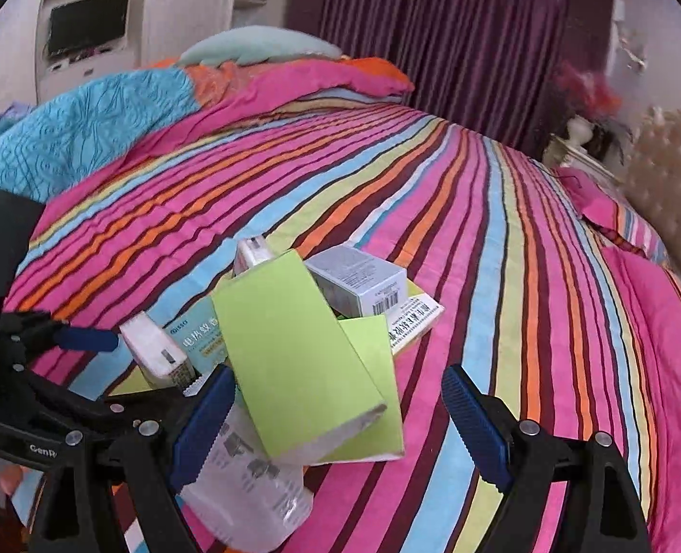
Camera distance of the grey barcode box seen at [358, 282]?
Roughly 8.2 inches.
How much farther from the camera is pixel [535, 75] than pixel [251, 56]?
Roughly 35.8 inches.
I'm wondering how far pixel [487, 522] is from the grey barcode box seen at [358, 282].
Roughly 8.0 inches.
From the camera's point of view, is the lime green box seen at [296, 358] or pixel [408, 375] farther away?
Pixel [408, 375].
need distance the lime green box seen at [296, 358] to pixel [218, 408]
Roughly 1.3 inches.
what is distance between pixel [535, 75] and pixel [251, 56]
Roughly 85.4 inches.
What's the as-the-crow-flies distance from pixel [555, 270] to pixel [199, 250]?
Roughly 19.3 inches.
